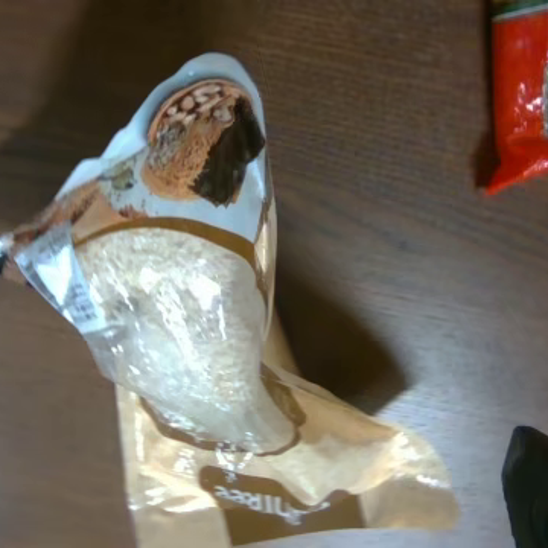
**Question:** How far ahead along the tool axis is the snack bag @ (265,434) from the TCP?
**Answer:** 0.053 metres

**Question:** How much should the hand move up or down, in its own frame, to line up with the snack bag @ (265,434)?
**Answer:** down 0.044 metres

